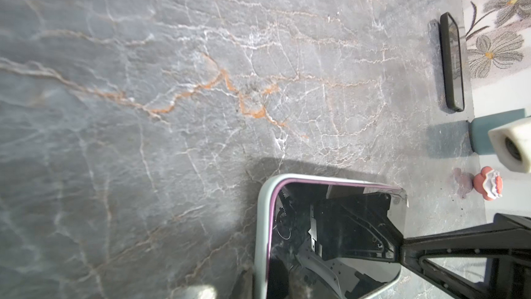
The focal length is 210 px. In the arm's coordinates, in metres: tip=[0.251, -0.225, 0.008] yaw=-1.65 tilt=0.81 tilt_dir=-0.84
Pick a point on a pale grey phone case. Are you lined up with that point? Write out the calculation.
Pale grey phone case: at (259, 235)
Where the gripper would land, going straight down: (264, 280)
Gap right in the picture: about 0.001 m
Gap up in the picture: about 0.018 m
Picture right, in the arm's axes = (cos(yaw), sin(yaw)) = (cos(-1.65), sin(-1.65)) = (-0.079, -0.997)
Picture up, in the arm's axes = (-sin(yaw), cos(yaw)) = (0.997, -0.079)
Move = gap right * picture right + gap up * picture up = 0.001 * (-0.079, -0.997) + 0.018 * (0.997, -0.079) = (0.018, -0.002) m
Target = tip + move = (0.251, -0.225) + (0.018, -0.002) = (0.269, -0.227) m
Distance to move = sqrt(0.018^2 + (-0.002)^2) = 0.018 m
Lined up (within 0.02 m)? 0.018 < 0.02, so yes
